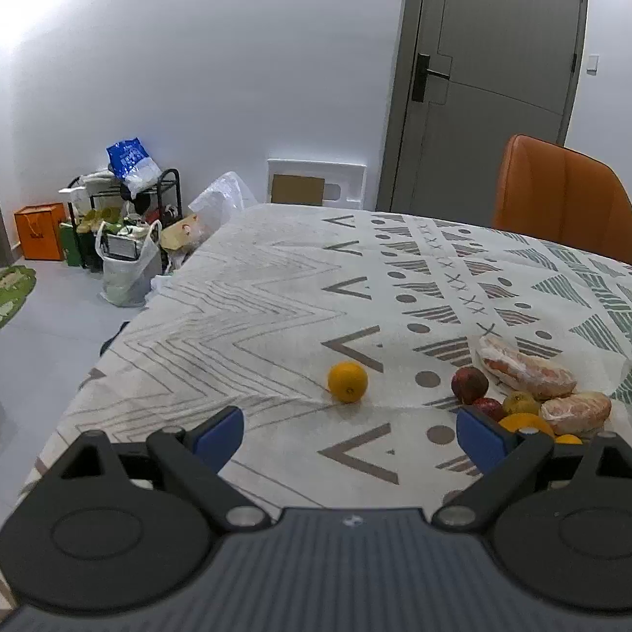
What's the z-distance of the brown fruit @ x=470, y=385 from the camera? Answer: The camera is 220 mm from the brown fruit @ x=470, y=385.
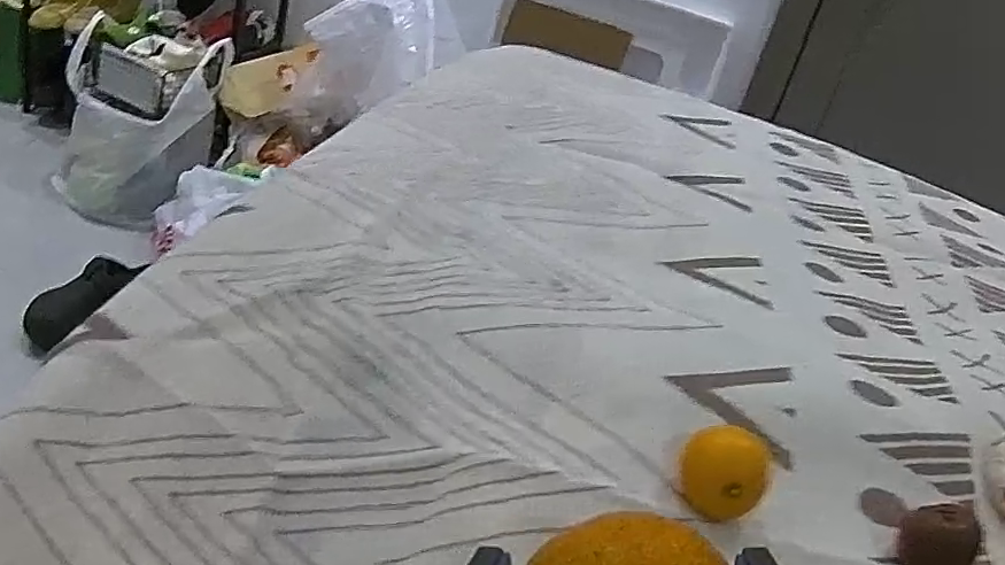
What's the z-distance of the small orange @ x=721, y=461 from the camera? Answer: The camera is 220 mm from the small orange @ x=721, y=461.
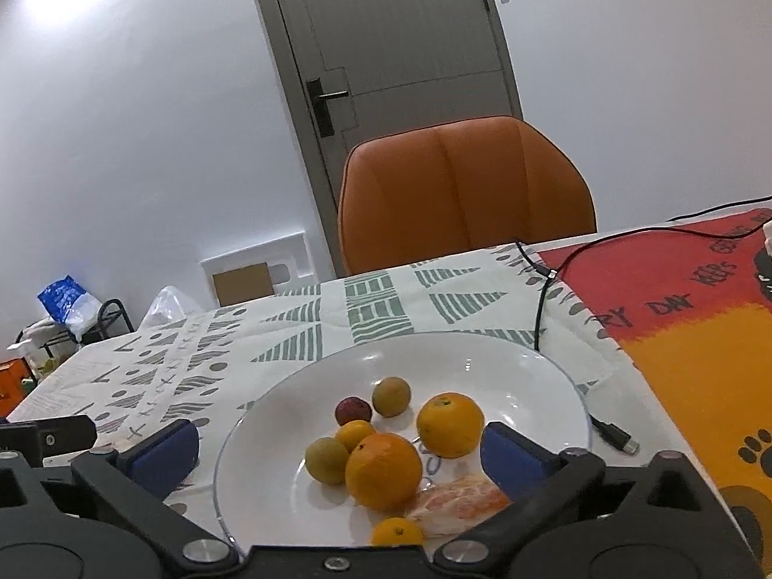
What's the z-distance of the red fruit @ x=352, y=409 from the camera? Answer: The camera is 280 mm from the red fruit @ x=352, y=409.
